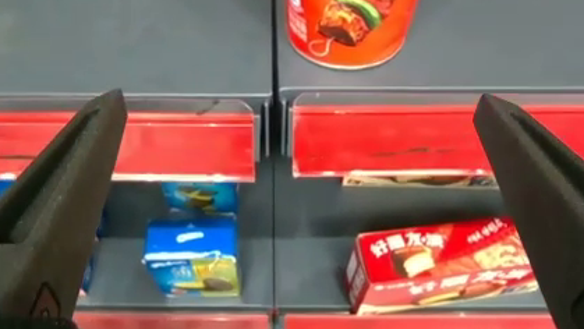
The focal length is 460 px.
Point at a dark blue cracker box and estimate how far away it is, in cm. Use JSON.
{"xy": [191, 246], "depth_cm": 48.4}
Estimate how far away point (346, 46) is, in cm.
23.3
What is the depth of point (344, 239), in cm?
62.5
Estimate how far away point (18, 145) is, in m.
0.24
